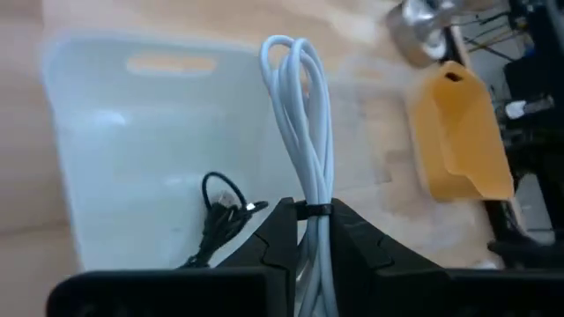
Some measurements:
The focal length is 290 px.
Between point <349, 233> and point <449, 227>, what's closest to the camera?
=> Point <349, 233>.
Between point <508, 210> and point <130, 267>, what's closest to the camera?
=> Point <130, 267>.
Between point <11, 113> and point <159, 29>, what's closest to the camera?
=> Point <11, 113>.
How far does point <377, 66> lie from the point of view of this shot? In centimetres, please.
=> About 44.2 cm.
